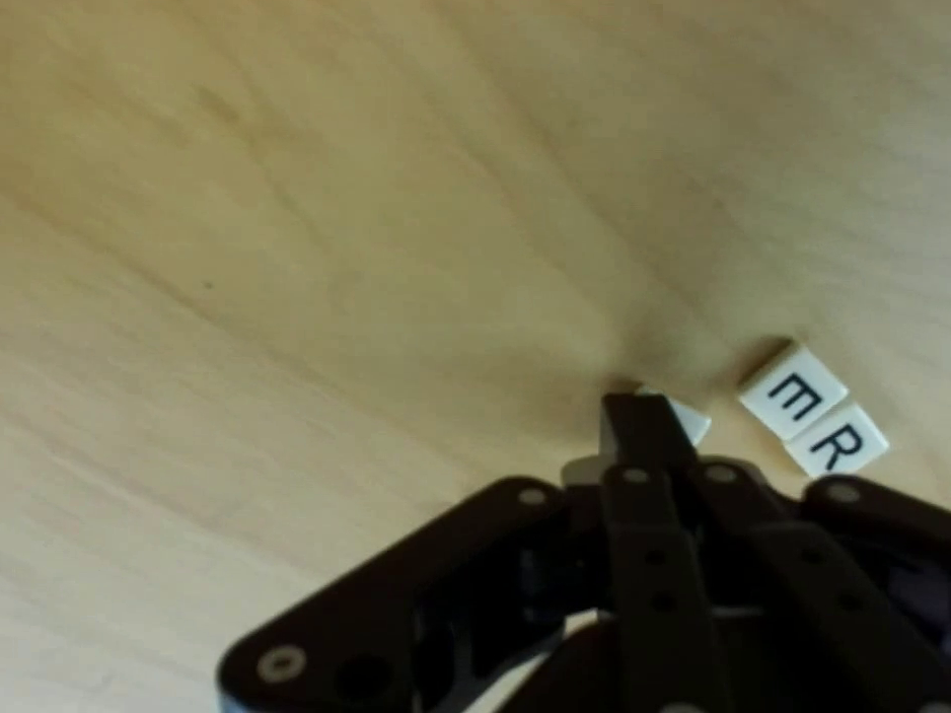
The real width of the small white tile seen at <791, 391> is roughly 19 mm.
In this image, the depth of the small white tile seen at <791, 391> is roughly 169 mm.
